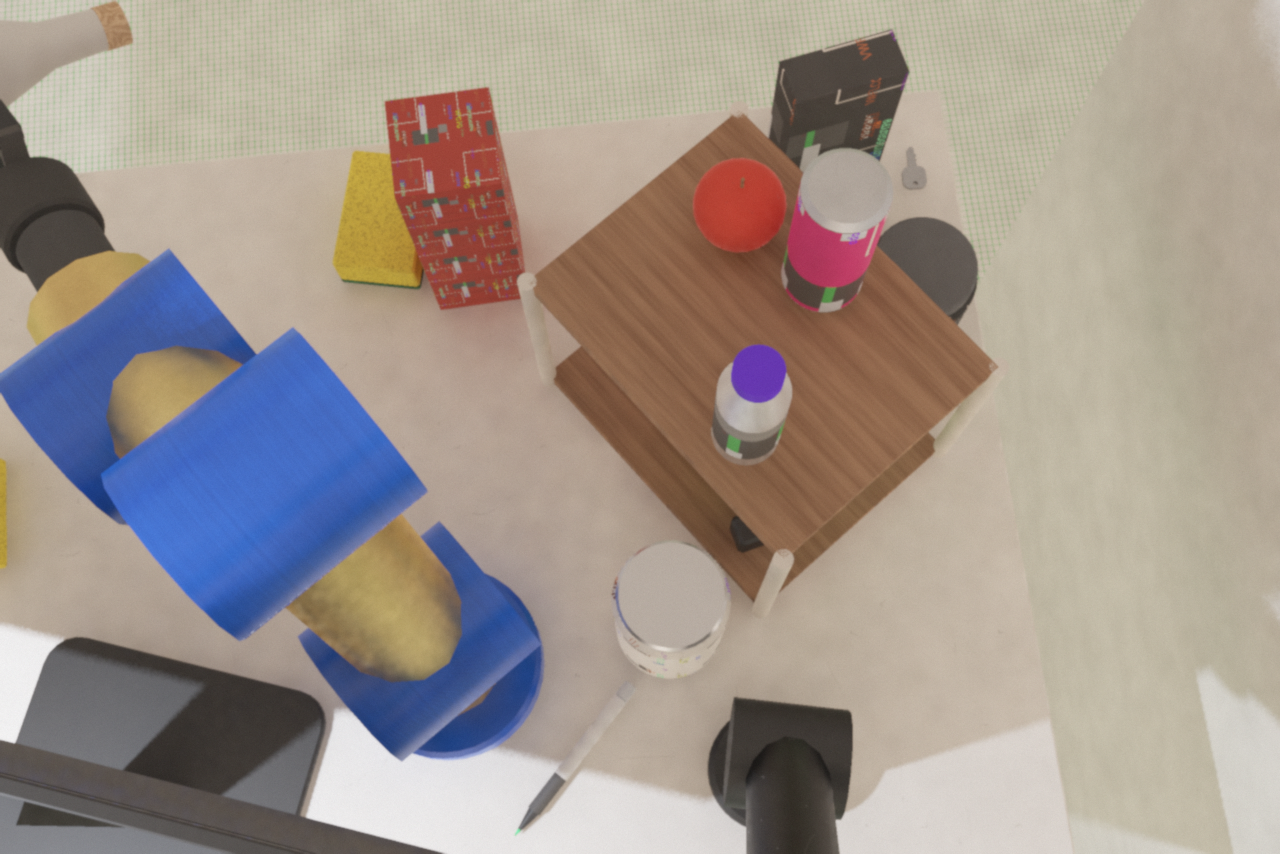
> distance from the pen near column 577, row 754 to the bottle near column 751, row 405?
about 14.4in
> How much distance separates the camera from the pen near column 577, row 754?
about 40.9in
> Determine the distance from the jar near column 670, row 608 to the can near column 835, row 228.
about 11.2in
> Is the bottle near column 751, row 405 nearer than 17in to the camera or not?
no
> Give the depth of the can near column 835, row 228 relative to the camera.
about 31.5in
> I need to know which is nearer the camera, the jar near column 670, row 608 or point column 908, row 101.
the jar near column 670, row 608
